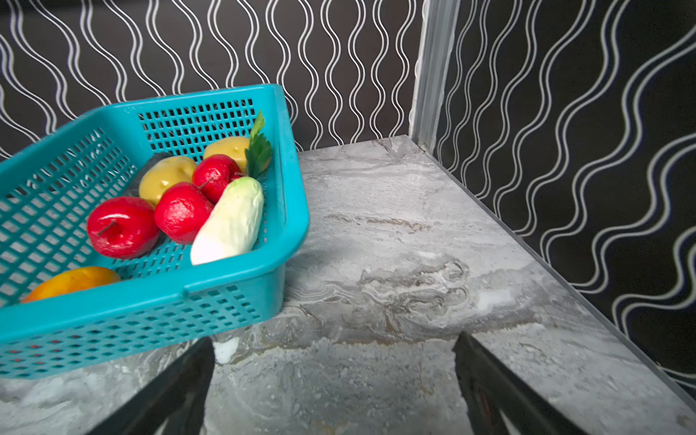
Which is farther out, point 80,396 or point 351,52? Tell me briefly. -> Point 351,52 is further.
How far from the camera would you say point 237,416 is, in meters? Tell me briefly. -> Approximately 0.159 metres.
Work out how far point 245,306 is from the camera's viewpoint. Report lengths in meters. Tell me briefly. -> It's about 0.168 metres away.
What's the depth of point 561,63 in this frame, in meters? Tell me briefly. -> About 0.240 metres.
